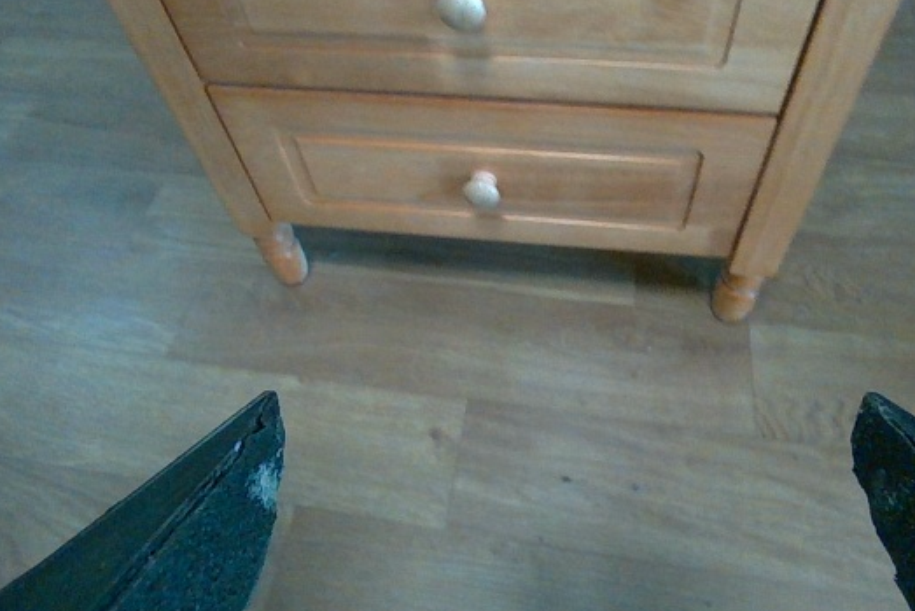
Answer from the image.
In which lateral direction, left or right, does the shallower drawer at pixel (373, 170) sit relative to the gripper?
left
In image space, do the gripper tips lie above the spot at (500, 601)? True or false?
True.
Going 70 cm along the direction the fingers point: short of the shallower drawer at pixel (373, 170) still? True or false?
False.
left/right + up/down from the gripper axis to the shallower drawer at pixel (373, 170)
Left 10.1 cm, down 13.5 cm.
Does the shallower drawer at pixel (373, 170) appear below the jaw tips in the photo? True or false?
False.
